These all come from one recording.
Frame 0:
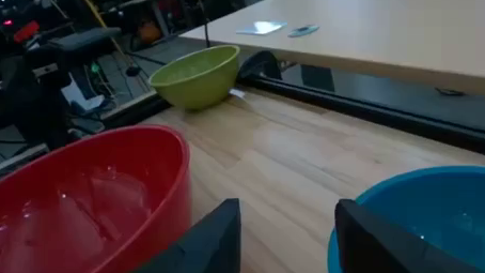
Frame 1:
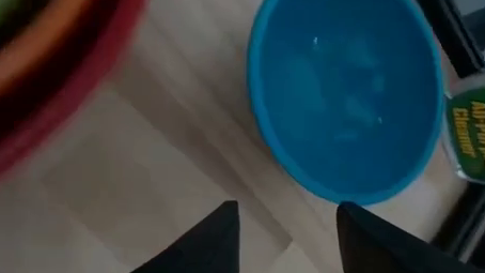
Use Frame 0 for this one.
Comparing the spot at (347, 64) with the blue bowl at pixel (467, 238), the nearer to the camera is the blue bowl at pixel (467, 238).
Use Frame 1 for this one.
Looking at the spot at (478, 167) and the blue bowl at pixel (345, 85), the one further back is the spot at (478, 167).
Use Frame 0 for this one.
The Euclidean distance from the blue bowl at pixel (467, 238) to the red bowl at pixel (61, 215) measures 35.3 cm.
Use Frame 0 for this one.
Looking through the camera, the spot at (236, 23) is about 110.3 cm away.
